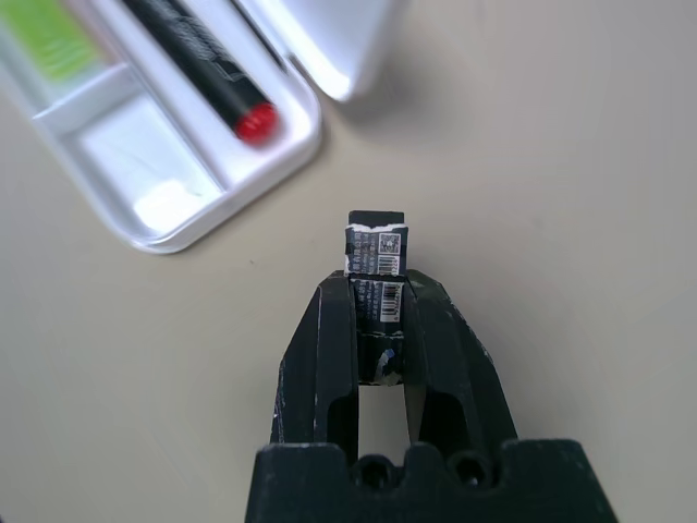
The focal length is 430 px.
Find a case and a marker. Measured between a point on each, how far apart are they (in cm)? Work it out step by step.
Case: pixel (144, 146), depth ≈ 16.4 cm
Marker: pixel (180, 33), depth ≈ 15.8 cm
Difference in the image plane ≈ 4.4 cm
Depth difference = 16.4 - 15.8 = 0.6 cm
Total distance = √(difference in the image plane² + depth difference²) = √(4.4² + 0.6²) = 4.4 cm
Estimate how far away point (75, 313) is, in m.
0.155
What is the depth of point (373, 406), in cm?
16.2
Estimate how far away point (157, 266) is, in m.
0.161
